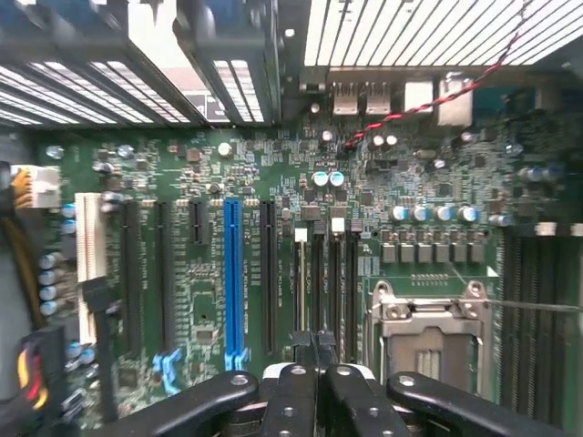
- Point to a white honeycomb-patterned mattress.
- can't see any white honeycomb-patterned mattress
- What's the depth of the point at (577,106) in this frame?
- 21.1 cm
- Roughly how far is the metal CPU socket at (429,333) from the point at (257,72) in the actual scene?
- 17.6 cm
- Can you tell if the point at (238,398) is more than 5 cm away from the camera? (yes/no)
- yes
